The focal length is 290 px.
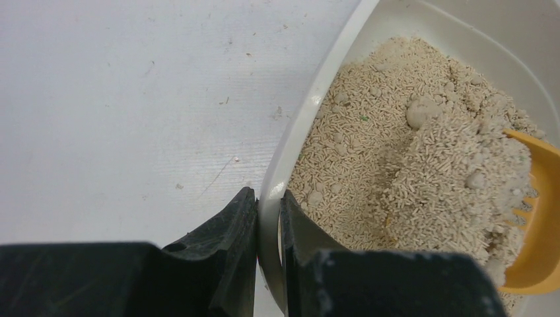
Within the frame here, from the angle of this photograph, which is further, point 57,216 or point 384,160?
point 57,216

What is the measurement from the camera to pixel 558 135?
264mm

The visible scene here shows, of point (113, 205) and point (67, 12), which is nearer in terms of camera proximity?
point (113, 205)

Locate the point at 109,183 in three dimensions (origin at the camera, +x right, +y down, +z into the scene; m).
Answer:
(-0.192, 0.025, 0.323)

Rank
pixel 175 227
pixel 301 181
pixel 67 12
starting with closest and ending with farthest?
pixel 301 181 → pixel 175 227 → pixel 67 12

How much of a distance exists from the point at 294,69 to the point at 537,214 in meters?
0.299

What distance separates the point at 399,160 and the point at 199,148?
0.704 feet

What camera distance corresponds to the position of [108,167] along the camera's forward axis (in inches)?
12.81

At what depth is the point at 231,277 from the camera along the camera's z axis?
69 millimetres

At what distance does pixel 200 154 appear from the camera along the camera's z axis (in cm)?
32.8

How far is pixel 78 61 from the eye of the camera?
13.47 inches

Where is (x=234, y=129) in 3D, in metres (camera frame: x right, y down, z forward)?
(-0.051, -0.037, 0.332)

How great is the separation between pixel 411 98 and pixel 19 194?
1.387 feet

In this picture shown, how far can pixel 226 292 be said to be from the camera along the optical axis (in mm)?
65

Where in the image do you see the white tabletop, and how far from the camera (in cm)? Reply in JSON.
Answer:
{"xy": [132, 119], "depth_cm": 33.3}

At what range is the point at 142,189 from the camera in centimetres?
32.3

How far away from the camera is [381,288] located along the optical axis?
0.031 metres

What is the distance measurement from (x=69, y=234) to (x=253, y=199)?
30.0 centimetres
